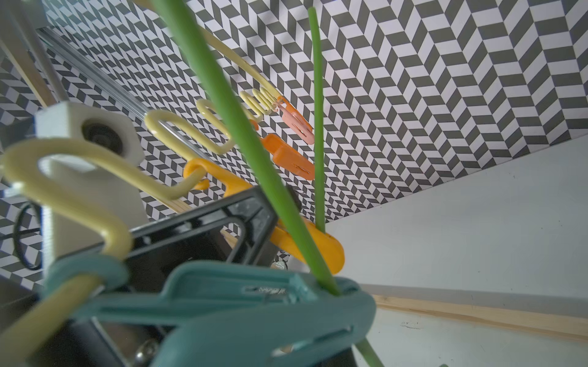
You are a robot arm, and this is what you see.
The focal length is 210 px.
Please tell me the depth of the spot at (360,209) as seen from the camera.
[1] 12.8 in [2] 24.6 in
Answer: [2] 24.6 in
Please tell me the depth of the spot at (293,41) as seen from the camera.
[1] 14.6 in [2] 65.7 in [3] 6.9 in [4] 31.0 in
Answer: [1] 14.6 in
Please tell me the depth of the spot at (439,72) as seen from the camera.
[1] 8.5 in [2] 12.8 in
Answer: [2] 12.8 in
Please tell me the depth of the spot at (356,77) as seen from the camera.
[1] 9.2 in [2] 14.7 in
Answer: [2] 14.7 in
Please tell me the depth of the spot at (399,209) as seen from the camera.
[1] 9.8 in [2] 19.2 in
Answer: [2] 19.2 in
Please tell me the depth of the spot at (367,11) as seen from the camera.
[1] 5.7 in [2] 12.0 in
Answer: [2] 12.0 in
